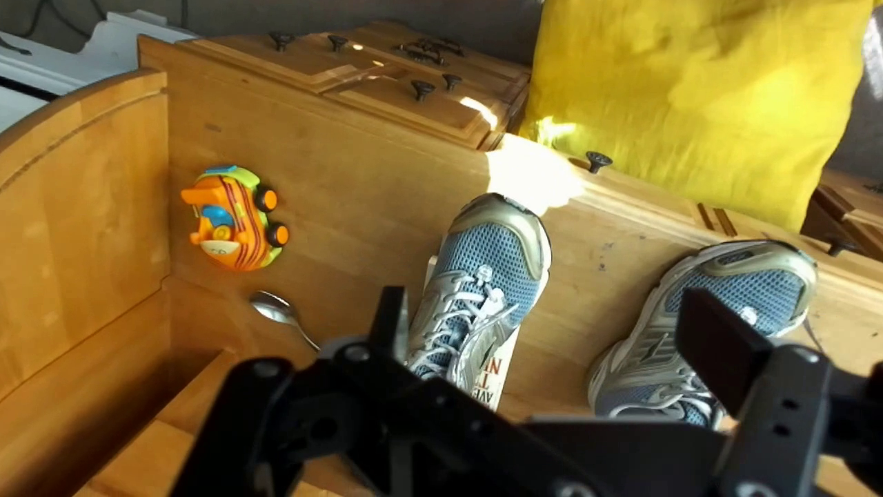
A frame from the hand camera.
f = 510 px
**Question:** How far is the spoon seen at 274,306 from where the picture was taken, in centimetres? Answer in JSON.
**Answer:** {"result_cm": 63.2}

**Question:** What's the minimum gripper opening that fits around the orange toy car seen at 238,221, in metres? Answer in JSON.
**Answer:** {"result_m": 0.085}

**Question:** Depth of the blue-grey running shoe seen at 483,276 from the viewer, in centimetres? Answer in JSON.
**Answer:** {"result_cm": 43.6}

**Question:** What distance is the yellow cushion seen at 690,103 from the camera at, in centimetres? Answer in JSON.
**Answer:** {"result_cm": 62.0}

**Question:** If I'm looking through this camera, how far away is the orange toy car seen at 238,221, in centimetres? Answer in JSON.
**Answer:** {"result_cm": 54.6}

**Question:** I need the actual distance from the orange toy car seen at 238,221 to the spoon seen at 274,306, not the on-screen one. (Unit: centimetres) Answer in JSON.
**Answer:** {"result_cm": 13.4}

